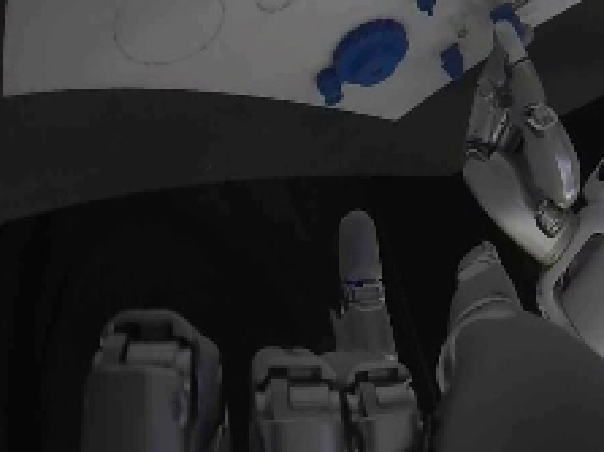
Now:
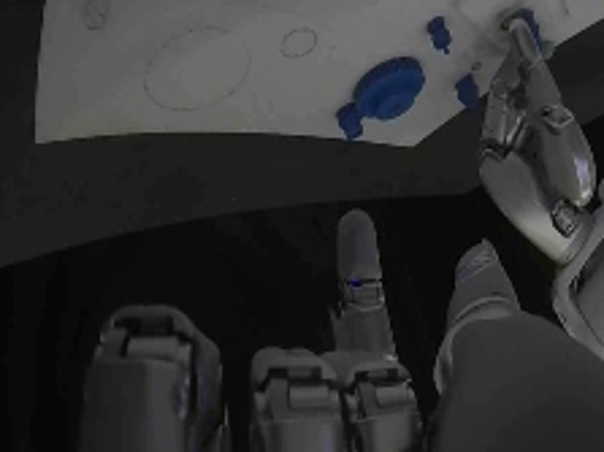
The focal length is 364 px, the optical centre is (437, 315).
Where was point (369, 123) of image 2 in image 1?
[350, 89]
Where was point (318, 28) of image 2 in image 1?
out of view
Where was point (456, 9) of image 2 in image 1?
out of view
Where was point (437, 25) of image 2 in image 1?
out of view
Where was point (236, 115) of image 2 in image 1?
[211, 72]
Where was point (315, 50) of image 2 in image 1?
[293, 4]
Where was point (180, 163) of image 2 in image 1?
[152, 124]
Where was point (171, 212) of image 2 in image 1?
[145, 178]
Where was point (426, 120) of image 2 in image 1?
[410, 91]
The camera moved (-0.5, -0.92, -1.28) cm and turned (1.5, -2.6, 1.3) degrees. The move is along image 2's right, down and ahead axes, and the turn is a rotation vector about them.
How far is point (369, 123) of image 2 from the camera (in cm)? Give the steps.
In image 1: (350, 89)
Lens distortion: too large to triangulate
Estimated depth: about 33.5 cm
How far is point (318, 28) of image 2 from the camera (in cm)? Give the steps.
In image 1: out of view, so can't triangulate
Estimated depth: about 18.6 cm
